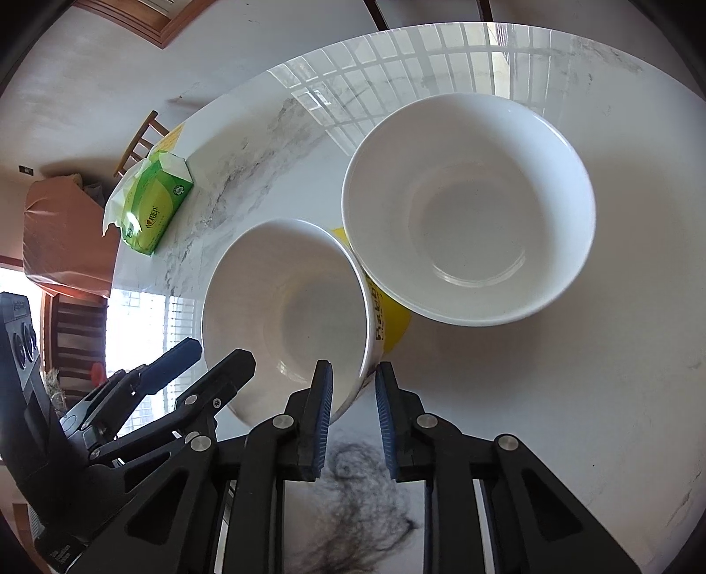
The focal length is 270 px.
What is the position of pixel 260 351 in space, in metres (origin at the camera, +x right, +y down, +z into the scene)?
(-0.062, 0.035, 0.177)

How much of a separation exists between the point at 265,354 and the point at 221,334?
34 mm

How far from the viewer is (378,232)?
12.7cm

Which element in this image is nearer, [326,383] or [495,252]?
[326,383]

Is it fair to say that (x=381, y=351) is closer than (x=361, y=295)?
Yes

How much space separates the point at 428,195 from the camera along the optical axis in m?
0.152

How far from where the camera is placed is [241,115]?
0.278 metres

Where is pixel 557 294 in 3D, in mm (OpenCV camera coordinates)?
(73, -2, 76)

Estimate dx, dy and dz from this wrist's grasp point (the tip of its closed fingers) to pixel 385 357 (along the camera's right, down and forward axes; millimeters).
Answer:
(20, -1, 36)

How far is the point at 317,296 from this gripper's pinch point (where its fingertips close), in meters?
0.068

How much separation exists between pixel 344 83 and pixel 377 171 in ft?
0.580

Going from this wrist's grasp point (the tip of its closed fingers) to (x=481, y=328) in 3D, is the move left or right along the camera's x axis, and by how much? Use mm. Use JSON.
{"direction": "right", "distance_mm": 73}

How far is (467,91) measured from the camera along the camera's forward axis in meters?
0.157

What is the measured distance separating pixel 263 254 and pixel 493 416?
0.551ft

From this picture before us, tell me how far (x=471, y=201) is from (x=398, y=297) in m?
0.094

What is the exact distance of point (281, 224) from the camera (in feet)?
0.450

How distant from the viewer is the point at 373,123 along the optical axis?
0.190 m

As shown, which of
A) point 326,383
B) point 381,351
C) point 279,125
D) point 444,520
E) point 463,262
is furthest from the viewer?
point 279,125

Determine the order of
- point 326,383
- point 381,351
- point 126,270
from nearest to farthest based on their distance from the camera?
point 326,383 → point 381,351 → point 126,270

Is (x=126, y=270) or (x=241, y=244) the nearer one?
(x=241, y=244)

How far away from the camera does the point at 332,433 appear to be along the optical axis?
0.174 meters

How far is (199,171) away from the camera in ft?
0.976

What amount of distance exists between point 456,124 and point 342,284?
11.8 centimetres

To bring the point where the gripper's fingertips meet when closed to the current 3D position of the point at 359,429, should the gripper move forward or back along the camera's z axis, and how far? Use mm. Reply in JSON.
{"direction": "forward", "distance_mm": 37}

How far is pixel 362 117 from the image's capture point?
19.5 cm

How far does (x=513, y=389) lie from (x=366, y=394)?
0.300 feet

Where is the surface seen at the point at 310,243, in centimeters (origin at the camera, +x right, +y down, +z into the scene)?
(-2.3, -3.2, 15.1)
